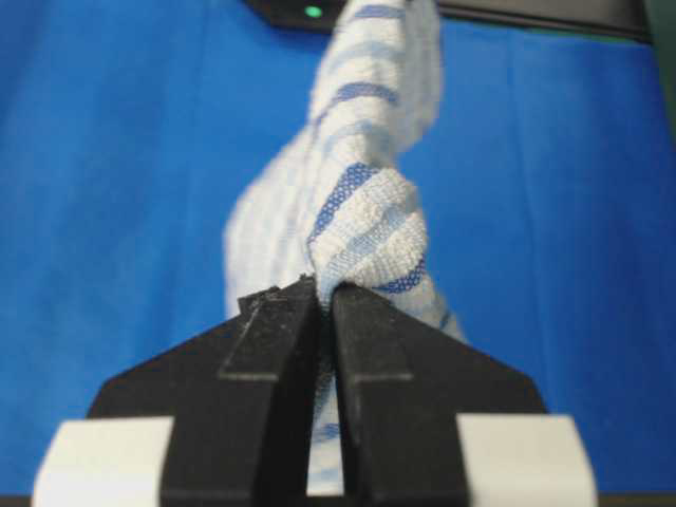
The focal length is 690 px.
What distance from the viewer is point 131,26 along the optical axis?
1.935 ft

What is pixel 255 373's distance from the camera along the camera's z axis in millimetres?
90

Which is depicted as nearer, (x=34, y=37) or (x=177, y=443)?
(x=177, y=443)

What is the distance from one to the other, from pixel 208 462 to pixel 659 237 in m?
0.518

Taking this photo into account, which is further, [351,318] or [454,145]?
[454,145]

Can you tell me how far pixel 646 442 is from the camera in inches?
17.85

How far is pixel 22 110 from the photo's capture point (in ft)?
1.798

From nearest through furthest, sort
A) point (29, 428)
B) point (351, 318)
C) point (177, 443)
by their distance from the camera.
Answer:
point (177, 443)
point (351, 318)
point (29, 428)

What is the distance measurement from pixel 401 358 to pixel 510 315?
0.406 metres

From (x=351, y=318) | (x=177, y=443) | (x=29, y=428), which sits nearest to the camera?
(x=177, y=443)

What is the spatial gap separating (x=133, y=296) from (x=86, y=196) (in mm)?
91

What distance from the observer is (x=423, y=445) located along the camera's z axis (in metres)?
0.078

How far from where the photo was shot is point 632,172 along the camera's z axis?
54.3cm

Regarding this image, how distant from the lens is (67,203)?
517 mm

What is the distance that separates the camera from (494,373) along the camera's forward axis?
0.295 ft

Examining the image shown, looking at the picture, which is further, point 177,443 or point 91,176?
point 91,176

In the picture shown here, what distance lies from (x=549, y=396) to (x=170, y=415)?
1.391ft

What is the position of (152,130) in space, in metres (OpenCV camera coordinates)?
(-0.146, -0.107, 0.553)

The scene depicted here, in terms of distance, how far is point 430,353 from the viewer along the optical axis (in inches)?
3.85

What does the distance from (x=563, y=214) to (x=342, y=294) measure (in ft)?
1.404

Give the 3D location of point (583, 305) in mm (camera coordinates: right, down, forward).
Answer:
(179, 30, 493)

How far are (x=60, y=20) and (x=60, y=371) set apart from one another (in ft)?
1.021

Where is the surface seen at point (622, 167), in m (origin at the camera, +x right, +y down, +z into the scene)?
(0.229, -0.076, 0.543)
